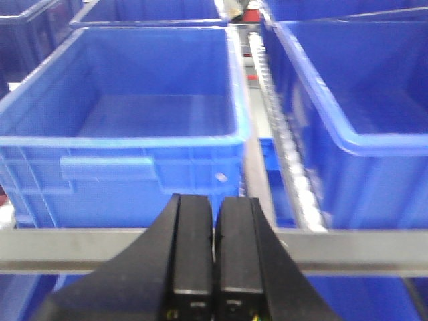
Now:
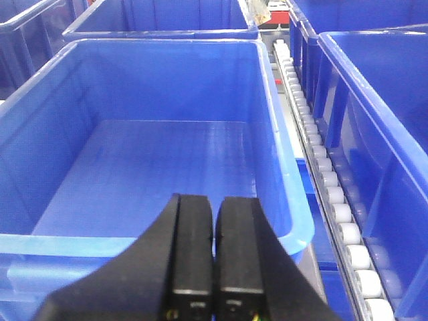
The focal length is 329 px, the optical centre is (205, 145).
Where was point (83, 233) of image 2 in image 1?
[95, 171]
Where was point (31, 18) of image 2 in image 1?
[40, 12]
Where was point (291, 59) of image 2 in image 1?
[264, 48]
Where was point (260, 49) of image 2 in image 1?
[228, 34]
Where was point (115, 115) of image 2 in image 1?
[113, 91]
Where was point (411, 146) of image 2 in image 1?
[323, 91]
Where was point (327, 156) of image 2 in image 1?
[285, 120]
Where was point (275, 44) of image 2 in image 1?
[249, 36]
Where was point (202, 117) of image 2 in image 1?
[185, 92]
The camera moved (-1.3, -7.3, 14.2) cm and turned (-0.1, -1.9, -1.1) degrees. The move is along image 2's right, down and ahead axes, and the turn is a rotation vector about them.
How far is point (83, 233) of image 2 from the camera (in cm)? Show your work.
Same point in image 1: (95, 171)
Lens distortion: small
Without the rotation = (95, 171) rotated by (0.1, 1.9, 1.1) degrees = (107, 168)
Shift in y = 168 - 233 = -65 px
Pixels from centre = 168 - 145 = 23 px
Depth = (focal length * move down - pixels from centre * move ahead) / shift = (329 * (-7.3) - 23 * 14.2) / (-65) = (-2401.7 - 326.6) / (-65) = -2728.3 / (-65) = 42.0 cm
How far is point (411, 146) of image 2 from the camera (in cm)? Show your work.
Same point in image 1: (323, 91)
Lens distortion: small
Without the rotation = (323, 91) rotated by (0.1, 1.9, 1.1) degrees = (337, 92)
Shift in x = 337 - 411 = -74 px
Pixels from centre = 337 - 205 = 132 px
Depth = (focal length * move right - pixels from centre * move ahead) / shift = (329 * (-1.3) - 132 * 14.2) / (-74) = (-427.7 - 1874.4) / (-74) = -2302.1 / (-74) = 31.1 cm
